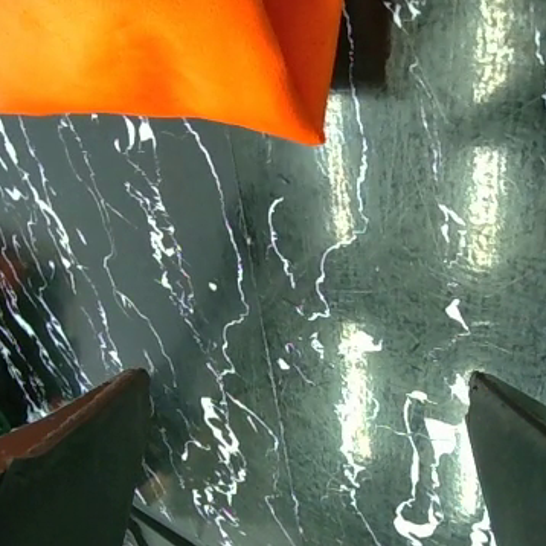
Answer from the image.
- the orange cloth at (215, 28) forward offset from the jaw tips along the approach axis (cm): 6.9
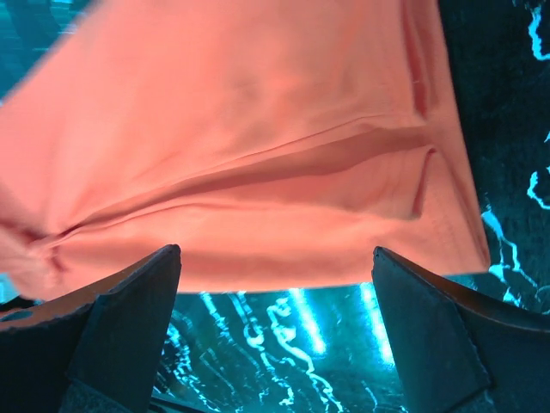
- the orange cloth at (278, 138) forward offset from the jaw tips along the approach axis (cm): 6.5
